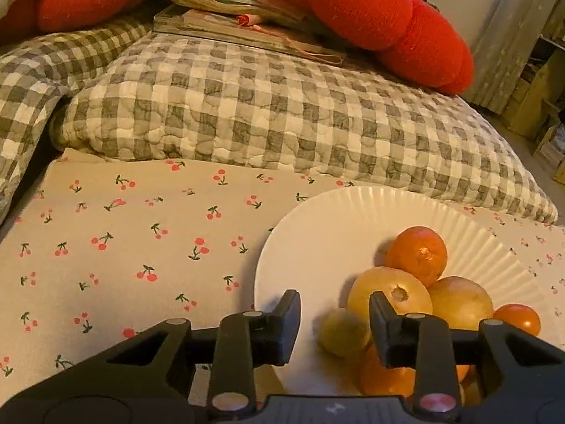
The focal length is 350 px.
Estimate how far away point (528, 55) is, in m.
1.85
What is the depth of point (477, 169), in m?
0.37
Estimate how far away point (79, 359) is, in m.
0.14
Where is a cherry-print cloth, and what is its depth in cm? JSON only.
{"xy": [110, 250], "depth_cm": 19.9}
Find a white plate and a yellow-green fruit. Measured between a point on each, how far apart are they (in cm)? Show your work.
White plate: at (333, 235), depth ~ 23.3 cm
Yellow-green fruit: at (344, 333), depth ~ 16.9 cm
Offset in the image plane ~ 4.6 cm
Depth offset = 23.3 - 16.9 = 6.4 cm
Total distance = sqrt(offset in the image plane**2 + depth offset**2) = sqrt(4.6**2 + 6.4**2) = 7.9 cm
